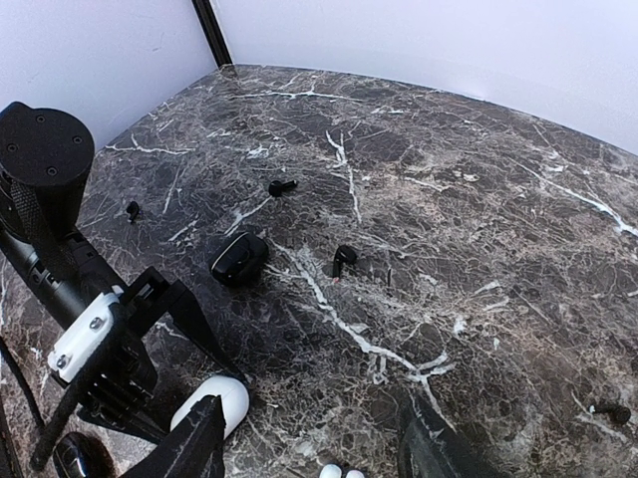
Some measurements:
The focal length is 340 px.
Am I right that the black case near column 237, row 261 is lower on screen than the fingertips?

no

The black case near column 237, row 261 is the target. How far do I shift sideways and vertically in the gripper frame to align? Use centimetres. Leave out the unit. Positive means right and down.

(-6.2, 5.2)

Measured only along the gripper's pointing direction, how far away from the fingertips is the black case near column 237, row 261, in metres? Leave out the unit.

0.188

